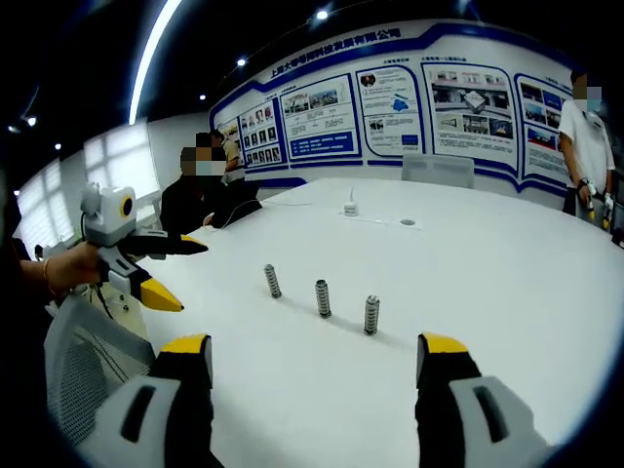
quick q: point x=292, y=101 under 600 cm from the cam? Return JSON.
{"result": true}
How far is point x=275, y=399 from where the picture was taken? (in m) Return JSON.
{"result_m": 0.162}
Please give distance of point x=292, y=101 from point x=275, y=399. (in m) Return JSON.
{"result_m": 3.118}
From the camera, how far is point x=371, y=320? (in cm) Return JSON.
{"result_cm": 21.8}
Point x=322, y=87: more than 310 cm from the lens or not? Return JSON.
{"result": false}
